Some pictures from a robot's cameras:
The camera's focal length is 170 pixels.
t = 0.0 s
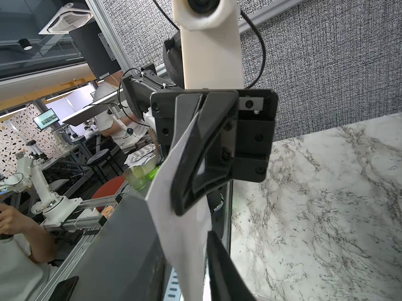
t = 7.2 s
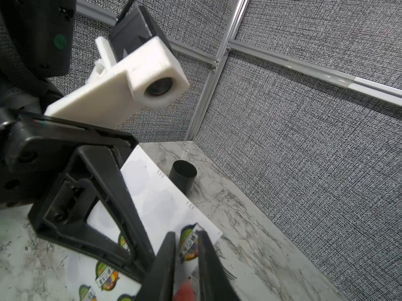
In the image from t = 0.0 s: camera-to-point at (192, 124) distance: 9.7 cm
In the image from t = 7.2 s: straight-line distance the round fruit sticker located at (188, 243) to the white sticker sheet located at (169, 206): 2.2 cm
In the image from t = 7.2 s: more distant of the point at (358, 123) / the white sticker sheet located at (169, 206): the point at (358, 123)
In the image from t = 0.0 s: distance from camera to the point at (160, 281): 7.1 cm
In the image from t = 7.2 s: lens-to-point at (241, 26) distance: 76.9 cm
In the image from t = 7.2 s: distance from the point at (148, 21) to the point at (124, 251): 12.9 cm
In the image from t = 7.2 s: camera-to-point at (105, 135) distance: 12.9 cm
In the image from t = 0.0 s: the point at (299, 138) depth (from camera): 64.1 cm
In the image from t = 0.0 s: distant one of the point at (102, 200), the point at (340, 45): the point at (102, 200)
